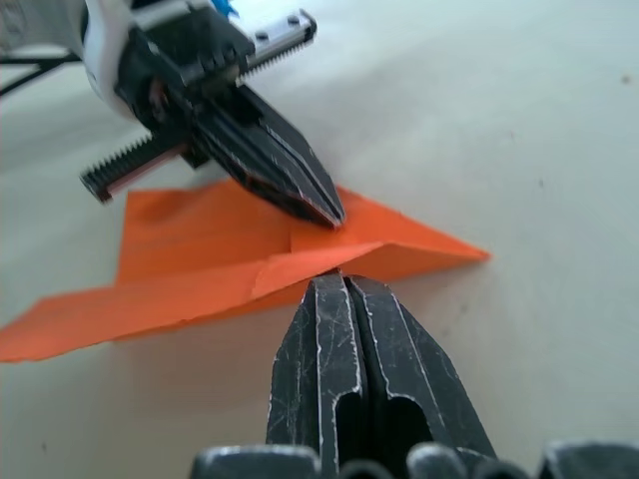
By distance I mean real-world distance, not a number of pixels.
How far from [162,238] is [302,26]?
0.108 m

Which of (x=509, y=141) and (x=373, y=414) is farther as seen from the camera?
(x=509, y=141)

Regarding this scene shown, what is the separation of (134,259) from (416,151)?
0.439 feet

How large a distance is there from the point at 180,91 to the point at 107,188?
0.046 meters

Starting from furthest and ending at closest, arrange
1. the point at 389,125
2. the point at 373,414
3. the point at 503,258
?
1. the point at 389,125
2. the point at 503,258
3. the point at 373,414

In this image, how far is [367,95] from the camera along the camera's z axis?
8.13 inches

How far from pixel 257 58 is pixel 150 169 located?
6.1 centimetres

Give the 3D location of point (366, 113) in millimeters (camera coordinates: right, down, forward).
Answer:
(24, -63, 199)

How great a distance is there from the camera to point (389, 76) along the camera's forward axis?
21.2cm

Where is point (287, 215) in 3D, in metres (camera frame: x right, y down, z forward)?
(-0.014, -0.009, 0.167)

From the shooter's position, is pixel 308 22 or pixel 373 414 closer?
pixel 373 414

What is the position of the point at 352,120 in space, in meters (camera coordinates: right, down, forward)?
(0.017, -0.059, 0.198)

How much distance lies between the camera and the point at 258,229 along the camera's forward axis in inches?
6.70

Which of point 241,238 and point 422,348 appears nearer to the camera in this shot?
point 422,348

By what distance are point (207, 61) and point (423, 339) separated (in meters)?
0.125

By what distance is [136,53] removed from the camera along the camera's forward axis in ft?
0.473

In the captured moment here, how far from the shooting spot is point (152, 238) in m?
0.172

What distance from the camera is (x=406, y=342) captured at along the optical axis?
67 millimetres

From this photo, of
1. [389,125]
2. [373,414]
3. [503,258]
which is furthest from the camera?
[389,125]

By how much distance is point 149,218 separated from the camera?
18.0 centimetres

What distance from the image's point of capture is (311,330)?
0.069m

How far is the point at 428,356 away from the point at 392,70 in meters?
0.188

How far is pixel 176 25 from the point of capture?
0.145 meters
